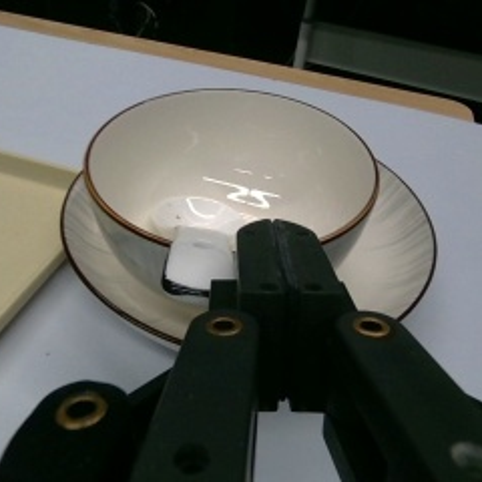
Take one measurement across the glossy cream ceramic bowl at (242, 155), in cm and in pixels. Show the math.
True span ≈ 11.1 cm
Edge pixels: (94, 205), (374, 159)
Apparent span = √((374 - 94)² + (205 - 159)²) = 284 px
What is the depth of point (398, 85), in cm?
155.6
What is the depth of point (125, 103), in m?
0.360
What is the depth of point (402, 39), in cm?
147.1
